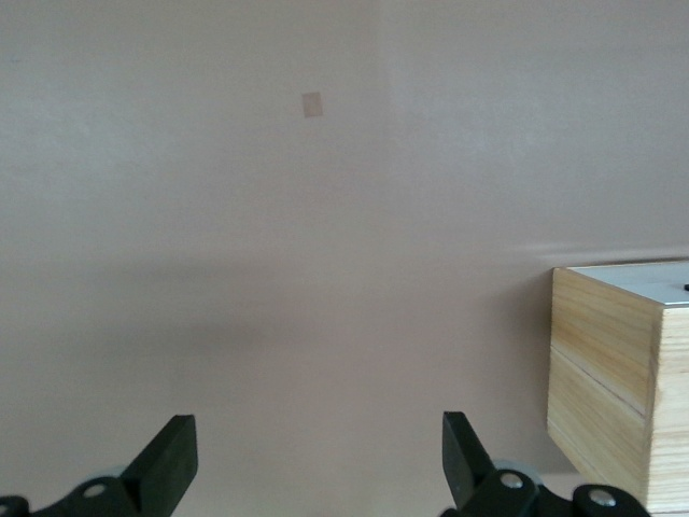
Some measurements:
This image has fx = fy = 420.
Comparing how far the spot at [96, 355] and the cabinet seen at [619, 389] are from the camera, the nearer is the cabinet seen at [619, 389].
